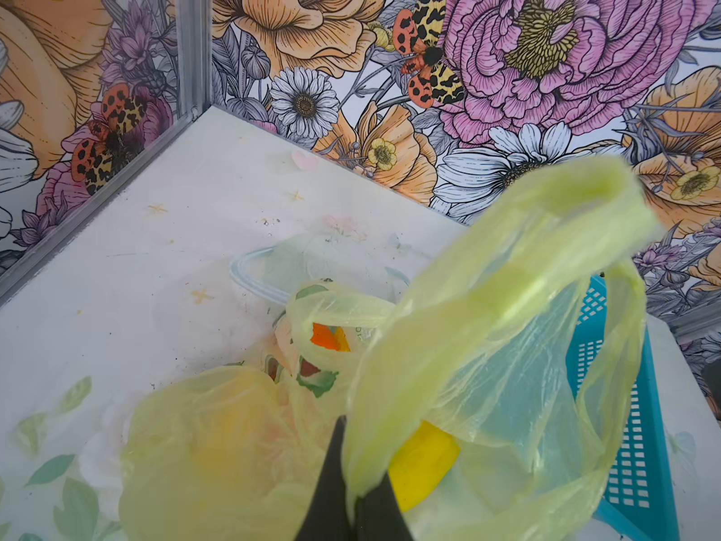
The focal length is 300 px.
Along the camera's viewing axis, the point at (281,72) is 51.4 cm out.
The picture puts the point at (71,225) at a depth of 37.5 cm.
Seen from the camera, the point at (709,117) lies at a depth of 45.9 cm.
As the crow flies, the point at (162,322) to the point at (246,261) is 11.8 cm.
